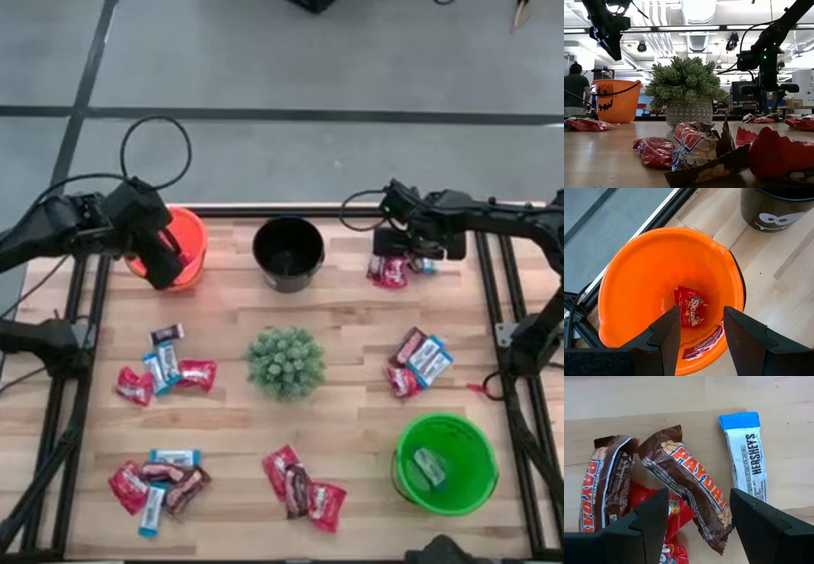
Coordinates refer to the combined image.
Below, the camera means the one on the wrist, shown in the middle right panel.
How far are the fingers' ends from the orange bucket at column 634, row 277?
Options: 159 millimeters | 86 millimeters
159 millimeters

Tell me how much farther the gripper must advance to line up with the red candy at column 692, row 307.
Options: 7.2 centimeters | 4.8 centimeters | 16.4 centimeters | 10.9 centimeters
16.4 centimeters

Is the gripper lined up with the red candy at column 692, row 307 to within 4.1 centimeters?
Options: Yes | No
No

